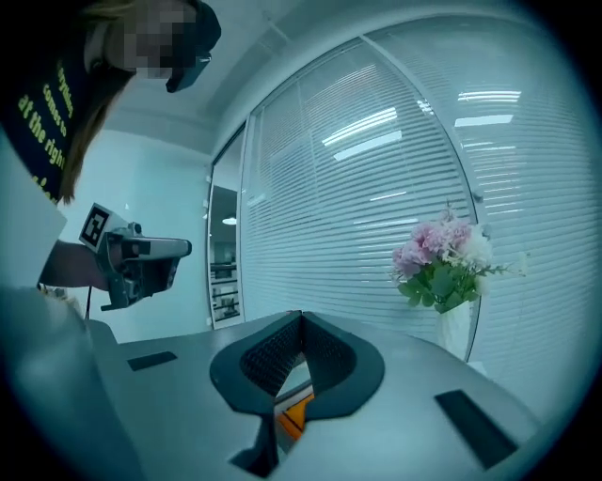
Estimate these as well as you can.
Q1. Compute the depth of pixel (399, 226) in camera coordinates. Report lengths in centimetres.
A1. 37.2 centimetres or so.

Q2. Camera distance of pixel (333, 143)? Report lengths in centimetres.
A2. I'd say 52.1 centimetres.

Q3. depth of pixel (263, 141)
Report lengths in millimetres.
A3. It's 837 millimetres away.

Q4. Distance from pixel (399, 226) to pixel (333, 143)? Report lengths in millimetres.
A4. About 428 millimetres apart.

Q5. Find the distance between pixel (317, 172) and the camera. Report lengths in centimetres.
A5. About 56.9 centimetres from the camera.

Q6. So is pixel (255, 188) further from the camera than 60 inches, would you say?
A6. no

